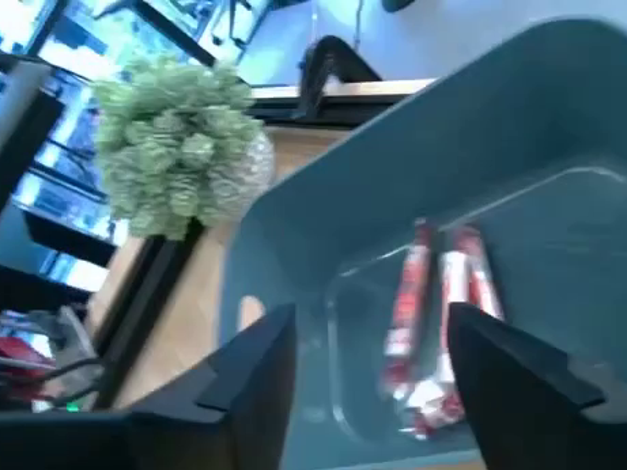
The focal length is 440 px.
the teal bin located at 546,124 in-plane TCP correction = right: 8 cm, then up: 4 cm
the green plant ball located at 172,163 relative to gripper = left: 12 cm, then up: 0 cm, then forward: 20 cm
estimated depth of the teal bin located at 546,124 = 20 cm
